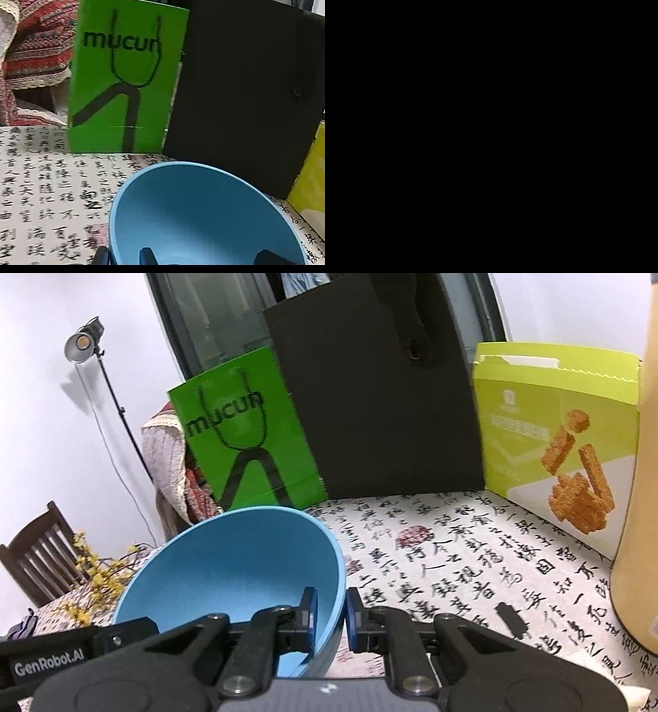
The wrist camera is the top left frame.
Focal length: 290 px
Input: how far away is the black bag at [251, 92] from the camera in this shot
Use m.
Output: About 0.472 metres.
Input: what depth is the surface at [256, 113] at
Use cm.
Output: About 48.1 centimetres.
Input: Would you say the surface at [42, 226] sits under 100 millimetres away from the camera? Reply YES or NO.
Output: NO.
